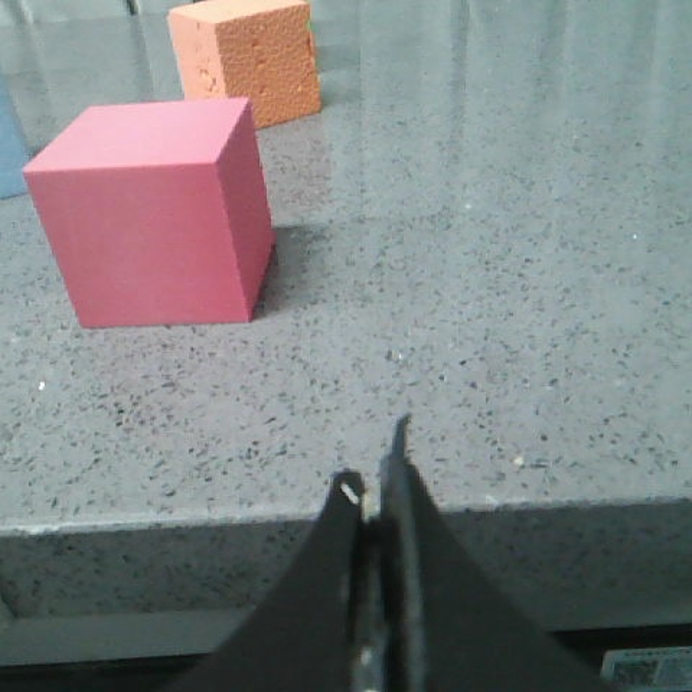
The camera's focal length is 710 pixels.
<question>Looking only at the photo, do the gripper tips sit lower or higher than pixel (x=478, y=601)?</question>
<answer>higher</answer>
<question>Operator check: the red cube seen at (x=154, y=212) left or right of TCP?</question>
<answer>left</answer>
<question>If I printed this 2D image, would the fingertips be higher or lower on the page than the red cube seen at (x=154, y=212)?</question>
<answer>lower</answer>
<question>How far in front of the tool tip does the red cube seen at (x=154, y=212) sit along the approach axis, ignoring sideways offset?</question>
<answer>0.127 meters</answer>
